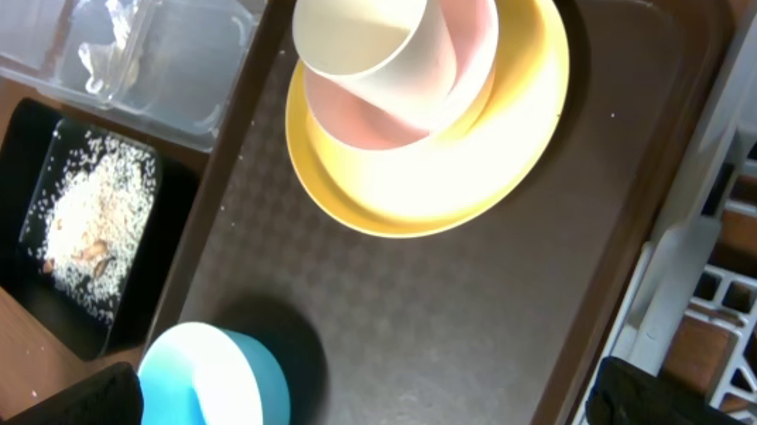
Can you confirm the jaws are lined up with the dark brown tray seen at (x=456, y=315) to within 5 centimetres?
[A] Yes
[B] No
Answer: [B] No
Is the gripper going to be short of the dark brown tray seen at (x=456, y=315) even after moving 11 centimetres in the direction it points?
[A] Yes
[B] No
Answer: [A] Yes
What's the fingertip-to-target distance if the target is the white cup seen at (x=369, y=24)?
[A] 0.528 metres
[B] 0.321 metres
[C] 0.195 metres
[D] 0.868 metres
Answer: [C] 0.195 metres
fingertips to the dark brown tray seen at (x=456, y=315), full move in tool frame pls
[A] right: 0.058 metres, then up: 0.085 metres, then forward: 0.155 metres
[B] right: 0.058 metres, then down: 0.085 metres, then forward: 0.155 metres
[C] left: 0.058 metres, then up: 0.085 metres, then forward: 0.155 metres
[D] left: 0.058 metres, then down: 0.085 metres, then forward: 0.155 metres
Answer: [B] right: 0.058 metres, then down: 0.085 metres, then forward: 0.155 metres
